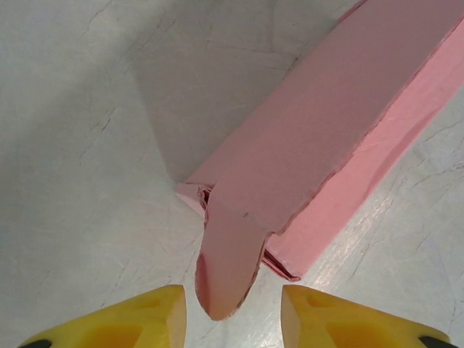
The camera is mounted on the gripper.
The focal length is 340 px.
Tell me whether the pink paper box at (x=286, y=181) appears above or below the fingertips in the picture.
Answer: In the picture, the pink paper box at (x=286, y=181) is above the fingertips.
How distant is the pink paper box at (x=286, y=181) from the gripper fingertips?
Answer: My estimate: 4 centimeters.
